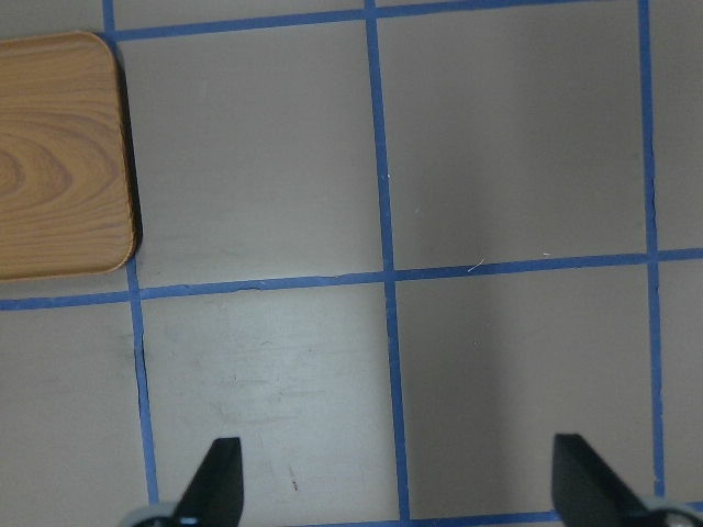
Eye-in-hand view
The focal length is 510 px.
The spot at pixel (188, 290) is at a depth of 48 centimeters.
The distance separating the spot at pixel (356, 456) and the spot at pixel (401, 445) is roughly 4 centimeters.
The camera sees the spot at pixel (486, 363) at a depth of 48 centimeters.
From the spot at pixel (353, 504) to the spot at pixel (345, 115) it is 37 centimeters.
